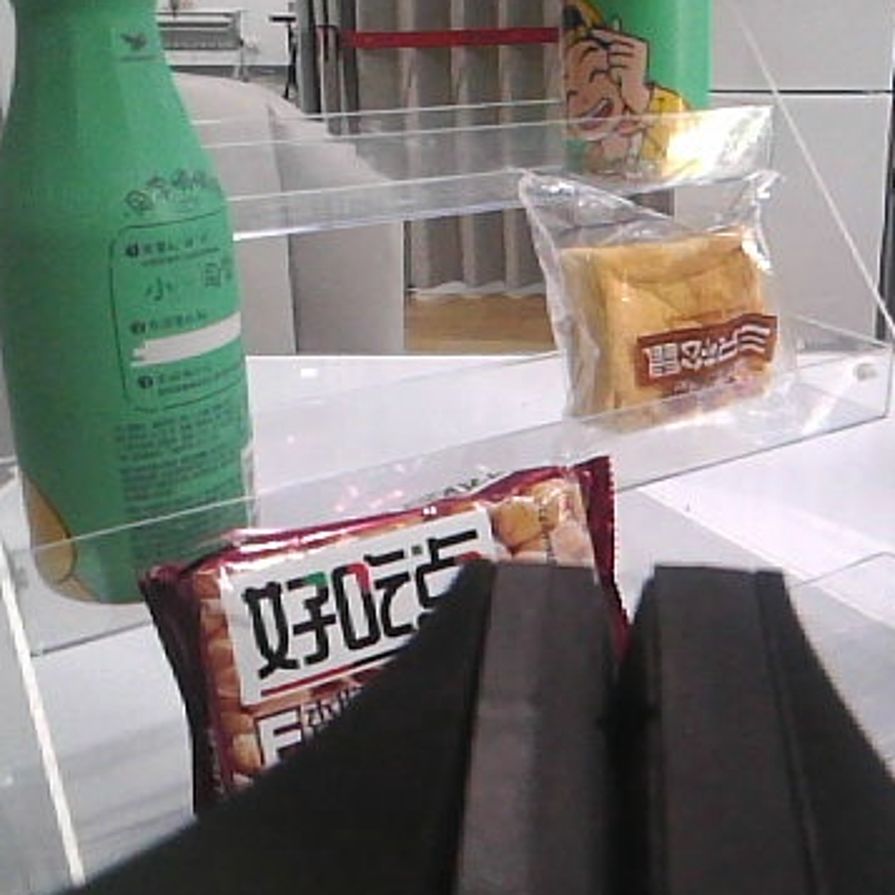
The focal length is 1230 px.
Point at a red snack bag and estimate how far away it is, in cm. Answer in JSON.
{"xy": [279, 622], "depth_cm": 33.0}
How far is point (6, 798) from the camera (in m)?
0.435
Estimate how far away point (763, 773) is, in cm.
8.2
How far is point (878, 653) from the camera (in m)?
0.530
